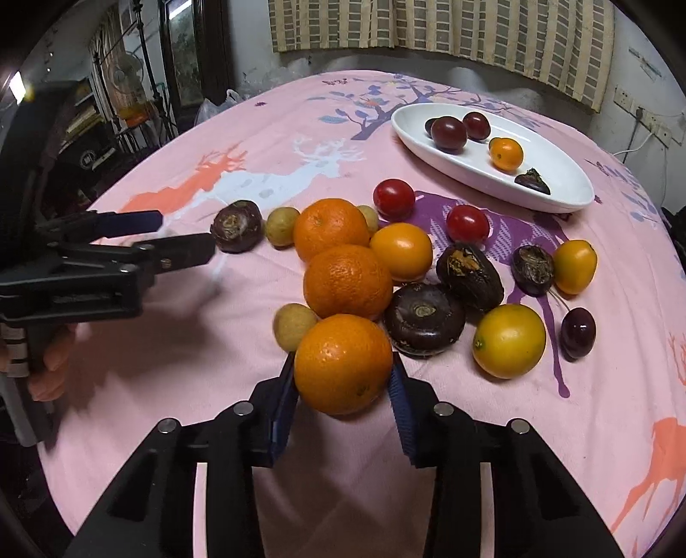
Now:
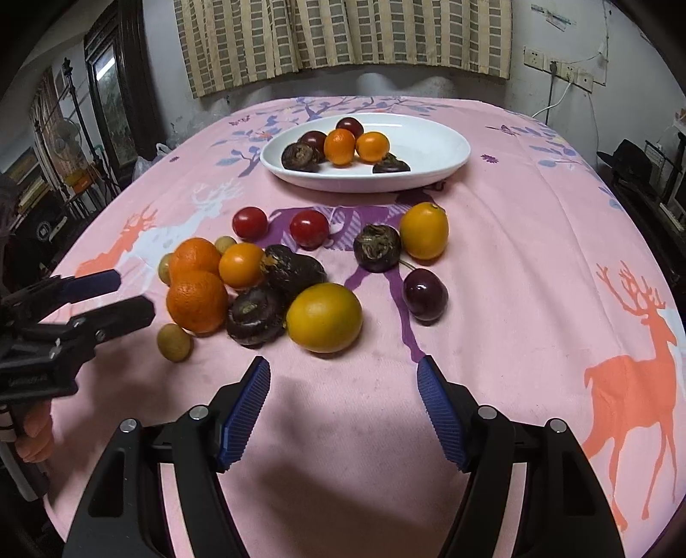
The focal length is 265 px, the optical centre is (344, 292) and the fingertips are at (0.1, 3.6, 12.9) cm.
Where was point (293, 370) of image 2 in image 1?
[463, 390]
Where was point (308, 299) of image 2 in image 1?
[512, 321]
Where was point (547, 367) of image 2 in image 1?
[636, 416]
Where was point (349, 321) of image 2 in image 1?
[539, 351]
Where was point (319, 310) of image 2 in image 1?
[523, 336]
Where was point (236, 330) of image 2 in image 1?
[411, 337]
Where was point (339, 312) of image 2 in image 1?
[539, 341]
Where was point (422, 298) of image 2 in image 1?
[581, 338]
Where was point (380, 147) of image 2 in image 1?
[516, 157]
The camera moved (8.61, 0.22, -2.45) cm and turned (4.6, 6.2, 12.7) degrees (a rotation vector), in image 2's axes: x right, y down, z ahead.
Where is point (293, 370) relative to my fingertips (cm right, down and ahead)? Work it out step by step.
Same point in image 1: (463, 390)
Lens distortion: too large to triangulate
Estimated depth: about 14.4 cm
Right of the camera: about -2.9 cm
Down from the camera: about 4.4 cm
From the fingertips = (right, down, depth) - fingertips = (-2.9, 4.4, 14.4) - (0.1, 3.6, 12.9) = (-3.0, 0.8, 1.5) cm
Between the fingers? maybe
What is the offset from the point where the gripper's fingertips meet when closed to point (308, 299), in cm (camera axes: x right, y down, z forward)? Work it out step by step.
Same point in image 1: (512, 321)
Lens distortion: too large to triangulate
Estimated depth: about 13.4 cm
Right of the camera = (x - centre x) * depth / focal length = (308 - 344) * 13.4 / 265 = -1.8 cm
Down from the camera = (y - centre y) * depth / focal length = (299 - 292) * 13.4 / 265 = 0.4 cm
From the fingertips = (right, down, depth) - fingertips = (-1.8, 0.4, 13.4) - (0.1, 3.6, 12.9) = (-1.9, -3.2, 0.5) cm
Between the fingers? no
